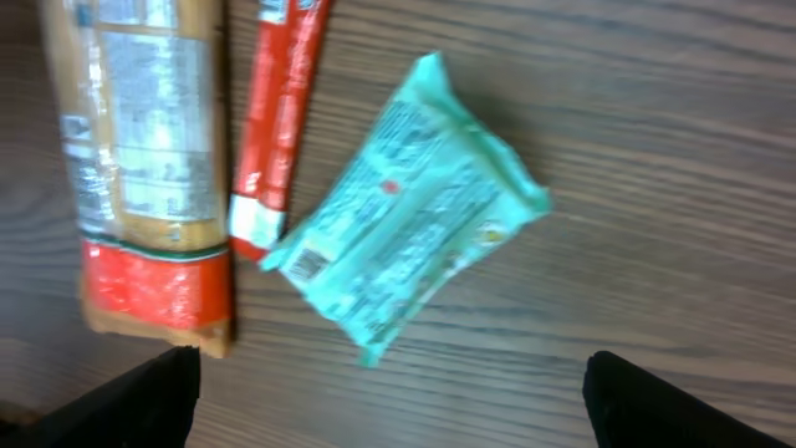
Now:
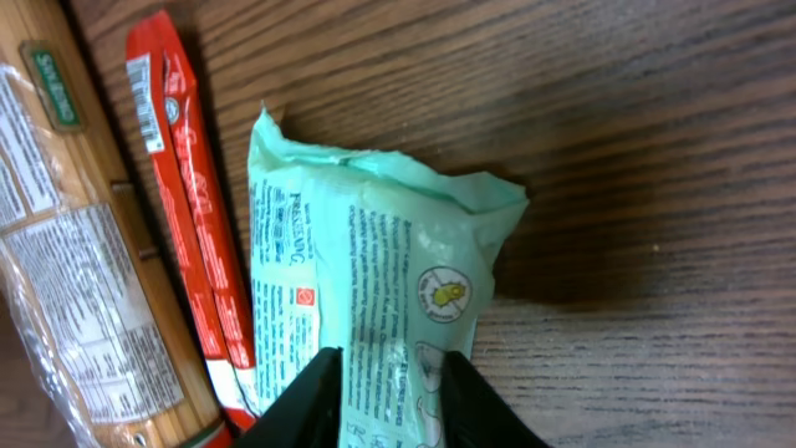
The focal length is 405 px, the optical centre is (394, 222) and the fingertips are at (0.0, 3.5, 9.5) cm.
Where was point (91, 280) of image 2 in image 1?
[177, 100]
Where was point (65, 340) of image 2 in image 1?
[131, 139]
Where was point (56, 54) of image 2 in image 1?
out of view
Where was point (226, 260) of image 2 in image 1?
[297, 128]
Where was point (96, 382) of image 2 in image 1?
[146, 182]
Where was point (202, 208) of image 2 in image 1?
[298, 83]
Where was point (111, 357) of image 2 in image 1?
[172, 167]
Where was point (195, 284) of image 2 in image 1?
[260, 136]
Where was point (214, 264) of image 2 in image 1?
[288, 127]
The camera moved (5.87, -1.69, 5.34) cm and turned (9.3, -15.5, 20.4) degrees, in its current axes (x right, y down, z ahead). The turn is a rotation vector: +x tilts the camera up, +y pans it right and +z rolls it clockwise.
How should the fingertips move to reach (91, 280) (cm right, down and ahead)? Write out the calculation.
Match in image 1: (177, 100)
Lens distortion: small
Without the rotation = (177, 100) rotated by (-9.3, 15.5, -20.4) degrees = (290, 231)
Disparity in x = 290 - 91 = 199 px
Pixels from centre = 290 - 394 = -104 px
Depth = (focal length * move right - pixels from centre * move ahead) / disparity = (405 * 5.87 - (-104) * 5.34) / 199 = (2377.35 - (-555.36)) / 199 = 2932.71 / 199 = 14.7 cm
Right of the camera = (x - centre x) * depth / focal length = (91 - 394) * 14.7 / 405 = -11.0 cm
Down from the camera = (y - centre y) * depth / focal length = (280 - 222) * 14.7 / 405 = 2.1 cm
Offset = (right, down, depth) - fingertips = (-11.0, 2.1, 14.7) - (0.0, 3.5, 9.5) = (-11.0, -1.4, 5.2) cm
Between the fingers? no
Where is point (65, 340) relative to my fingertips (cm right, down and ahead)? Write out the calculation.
Match in image 1: (131, 139)
Lens distortion: small
Without the rotation = (131, 139) rotated by (-9.3, 15.5, -20.4) degrees = (266, 277)
Disparity in x = 266 - 65 = 201 px
Pixels from centre = 266 - 394 = -128 px
Depth = (focal length * move right - pixels from centre * move ahead) / disparity = (405 * 5.87 - (-128) * 5.34) / 201 = (2377.35 - (-683.52)) / 201 = 3060.87 / 201 = 15.2 cm
Right of the camera: about -12.5 cm
Down from the camera: about 4.5 cm
Offset = (right, down, depth) - fingertips = (-12.5, 4.5, 15.2) - (0.0, 3.5, 9.5) = (-12.5, 1.0, 5.7) cm
Between the fingers? no
